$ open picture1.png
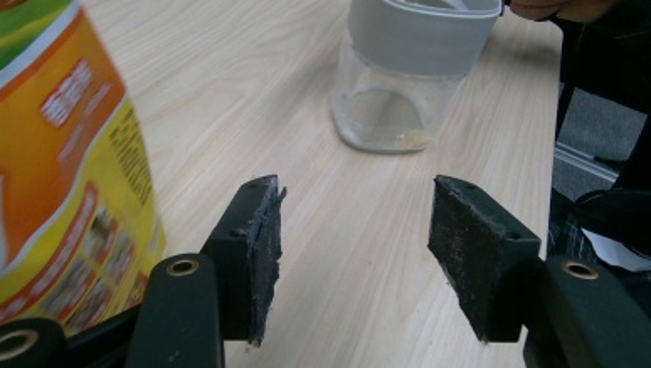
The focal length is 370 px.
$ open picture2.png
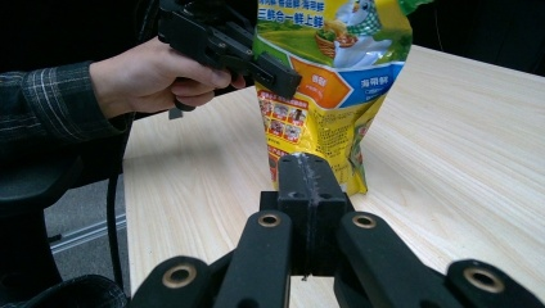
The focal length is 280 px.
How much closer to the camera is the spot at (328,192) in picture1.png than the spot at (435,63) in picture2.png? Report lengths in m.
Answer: 0.278 meters
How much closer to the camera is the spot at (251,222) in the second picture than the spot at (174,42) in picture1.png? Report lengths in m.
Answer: 0.232 meters
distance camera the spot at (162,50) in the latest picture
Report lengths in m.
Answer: 0.249 meters
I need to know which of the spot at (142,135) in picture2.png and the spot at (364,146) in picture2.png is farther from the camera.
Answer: the spot at (142,135) in picture2.png
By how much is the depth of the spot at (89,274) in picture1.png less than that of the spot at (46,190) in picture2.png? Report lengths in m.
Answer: 0.150 meters
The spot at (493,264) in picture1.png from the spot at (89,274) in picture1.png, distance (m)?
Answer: 0.110 meters
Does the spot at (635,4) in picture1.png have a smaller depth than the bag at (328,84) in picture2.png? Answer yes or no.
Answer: no
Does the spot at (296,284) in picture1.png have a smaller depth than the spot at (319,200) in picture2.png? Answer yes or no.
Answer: no
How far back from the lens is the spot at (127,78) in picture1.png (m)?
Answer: 0.265 meters
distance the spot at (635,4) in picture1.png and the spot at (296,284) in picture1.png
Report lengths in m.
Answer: 0.342 meters
